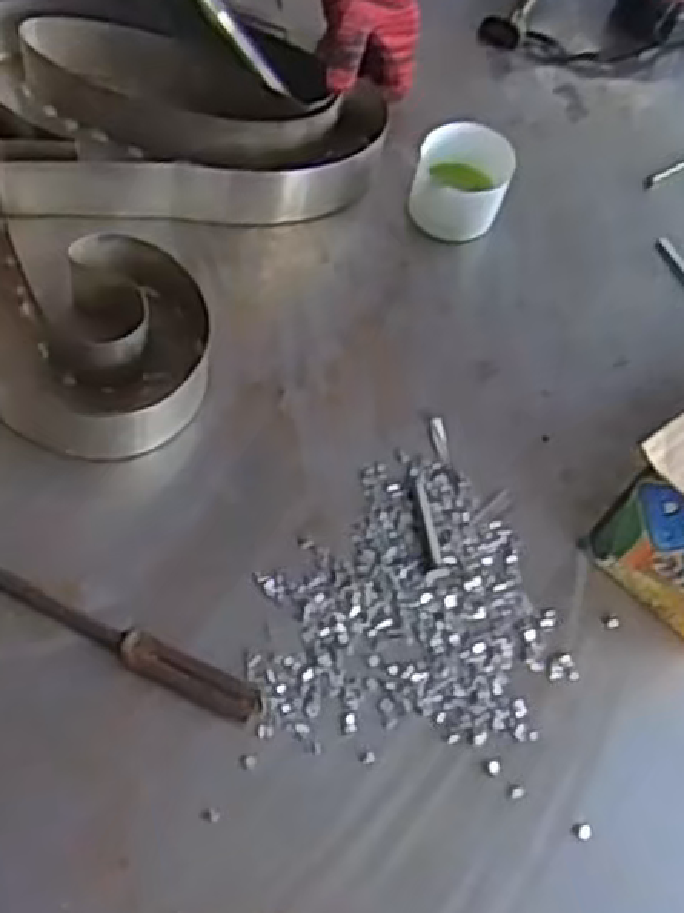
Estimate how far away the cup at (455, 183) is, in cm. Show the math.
Opposite edges: (460, 121), (460, 245)
Real size ≈ 8.8 cm
Apparent size = 245 - 121 = 124 px
Focal length ≈ 1120 px
Distance from the camera = focal length · real size / apparent size = 1120 · 8.8 / 124 = 79.5 cm
